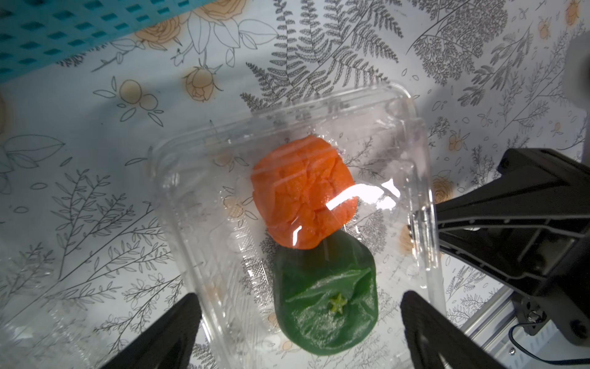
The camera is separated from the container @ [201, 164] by fourteen centimetres.
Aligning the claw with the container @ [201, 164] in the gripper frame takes six centimetres to the left and four centimetres up.
